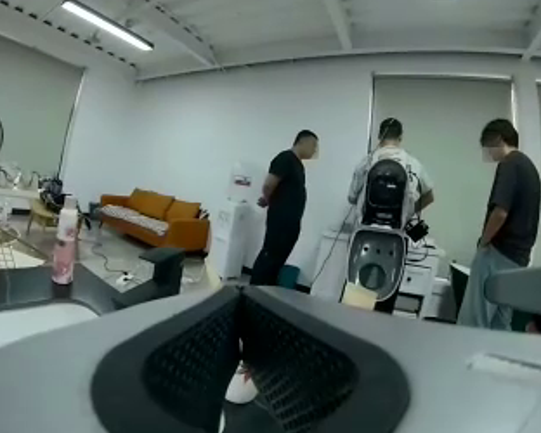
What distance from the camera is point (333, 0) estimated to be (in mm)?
1753

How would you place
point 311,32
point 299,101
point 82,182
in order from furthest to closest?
point 82,182, point 299,101, point 311,32

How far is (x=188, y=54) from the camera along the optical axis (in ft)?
11.534

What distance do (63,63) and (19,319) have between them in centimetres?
480.1

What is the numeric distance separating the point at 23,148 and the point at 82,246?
2.116 m

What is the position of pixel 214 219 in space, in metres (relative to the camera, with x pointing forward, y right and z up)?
(3.598, -0.775, -0.048)

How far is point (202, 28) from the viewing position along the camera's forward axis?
268.9 cm

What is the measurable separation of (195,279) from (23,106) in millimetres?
3729

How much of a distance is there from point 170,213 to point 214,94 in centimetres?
191.3

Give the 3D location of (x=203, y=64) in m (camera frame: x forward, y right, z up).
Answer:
(3.487, -1.008, 2.318)

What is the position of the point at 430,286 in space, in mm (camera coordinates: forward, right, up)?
(2058, 1317, -616)

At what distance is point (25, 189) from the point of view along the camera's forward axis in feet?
10.065

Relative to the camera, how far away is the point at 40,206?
7.352ft

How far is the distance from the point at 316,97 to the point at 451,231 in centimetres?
218.4

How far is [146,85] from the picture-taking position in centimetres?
421.6

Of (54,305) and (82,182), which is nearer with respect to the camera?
(54,305)

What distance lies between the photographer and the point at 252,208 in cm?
309.6

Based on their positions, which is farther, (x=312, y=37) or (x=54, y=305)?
(x=312, y=37)

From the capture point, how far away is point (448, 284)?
234.0cm

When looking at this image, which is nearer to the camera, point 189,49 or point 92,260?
point 92,260

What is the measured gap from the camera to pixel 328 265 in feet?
7.846

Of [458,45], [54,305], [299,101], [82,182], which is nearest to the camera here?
[54,305]

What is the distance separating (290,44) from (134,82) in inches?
129.18
